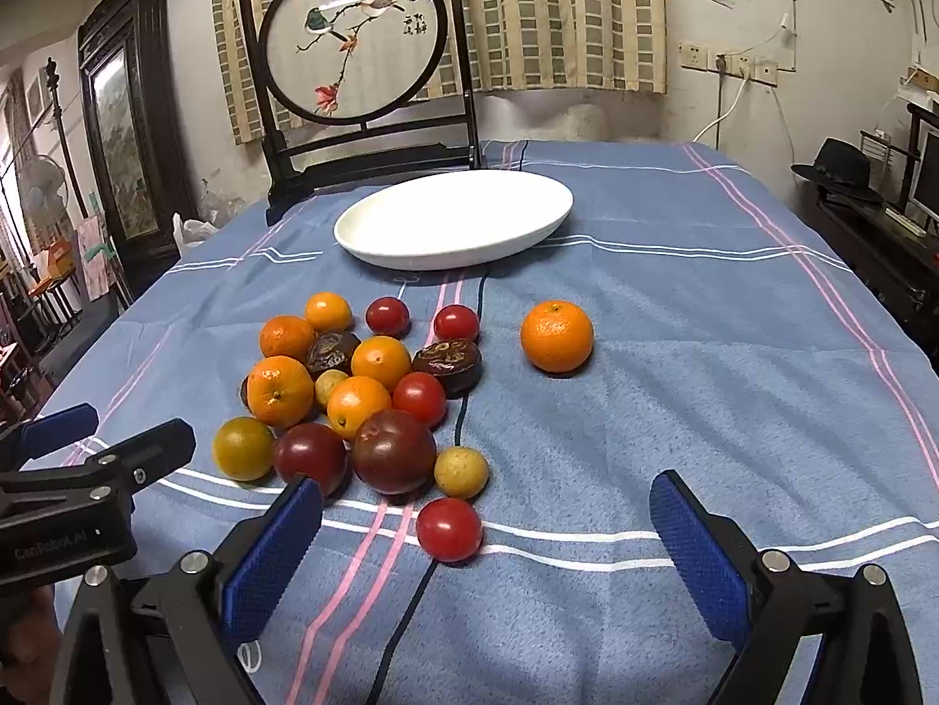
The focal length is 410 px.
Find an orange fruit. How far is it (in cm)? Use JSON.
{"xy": [557, 329], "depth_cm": 23.4}
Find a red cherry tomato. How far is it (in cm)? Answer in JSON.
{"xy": [446, 524], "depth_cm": 15.6}
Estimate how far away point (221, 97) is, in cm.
107.1
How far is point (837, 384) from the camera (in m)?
0.20
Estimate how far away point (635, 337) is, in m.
0.27
